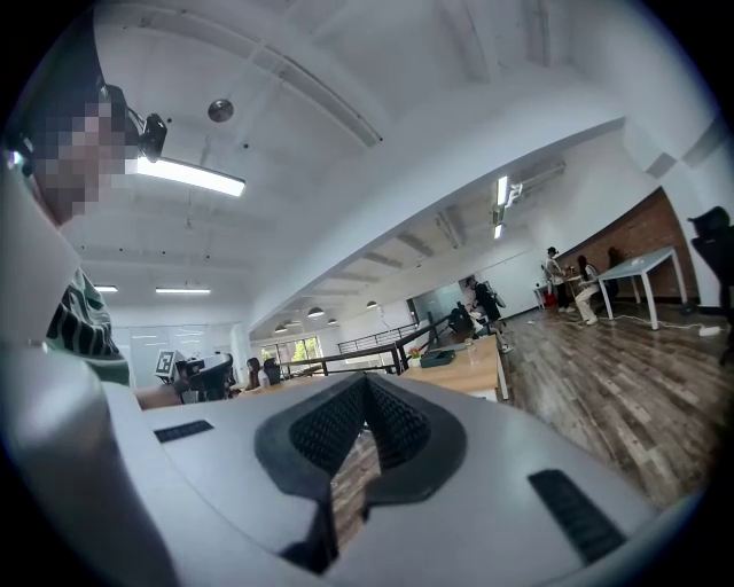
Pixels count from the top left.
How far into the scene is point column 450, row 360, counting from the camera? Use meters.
roughly 1.307 meters

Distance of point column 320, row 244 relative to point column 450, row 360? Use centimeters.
roughly 223.7 centimeters

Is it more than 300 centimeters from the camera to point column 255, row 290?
yep

